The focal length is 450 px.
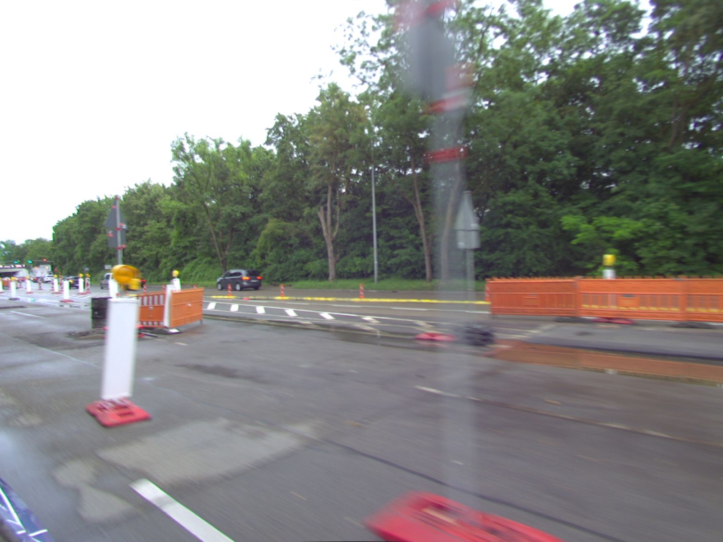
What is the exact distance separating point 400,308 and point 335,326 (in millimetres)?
4549

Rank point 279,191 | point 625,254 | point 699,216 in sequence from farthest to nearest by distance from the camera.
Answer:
point 279,191 > point 625,254 > point 699,216

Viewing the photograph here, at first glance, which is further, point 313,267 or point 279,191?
point 279,191

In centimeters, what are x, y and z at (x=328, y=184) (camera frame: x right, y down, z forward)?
(-243, -617, 3321)

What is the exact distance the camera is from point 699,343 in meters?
8.12

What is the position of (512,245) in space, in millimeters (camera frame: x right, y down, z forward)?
(8267, -1364, 24764)

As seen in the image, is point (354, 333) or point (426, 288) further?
point (426, 288)

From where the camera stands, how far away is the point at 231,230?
4859cm

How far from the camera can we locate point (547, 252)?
2407 centimetres

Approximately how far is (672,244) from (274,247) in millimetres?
27918

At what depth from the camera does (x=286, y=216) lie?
41.0 meters

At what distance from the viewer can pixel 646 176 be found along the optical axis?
22164mm

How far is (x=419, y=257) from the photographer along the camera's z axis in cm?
2922

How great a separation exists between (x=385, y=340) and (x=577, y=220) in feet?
51.6

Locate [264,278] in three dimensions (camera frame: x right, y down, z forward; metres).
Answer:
(-7.63, 0.62, 35.31)

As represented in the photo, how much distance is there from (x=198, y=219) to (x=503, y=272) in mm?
33961

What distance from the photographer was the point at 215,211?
44.4 metres

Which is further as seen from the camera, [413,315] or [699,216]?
[699,216]

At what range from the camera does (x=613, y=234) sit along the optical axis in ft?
69.4

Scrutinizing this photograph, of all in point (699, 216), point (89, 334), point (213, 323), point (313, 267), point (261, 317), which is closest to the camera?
point (89, 334)

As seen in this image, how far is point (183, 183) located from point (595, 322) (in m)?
47.1

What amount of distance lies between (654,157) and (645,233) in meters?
6.95

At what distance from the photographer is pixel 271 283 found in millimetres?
39062
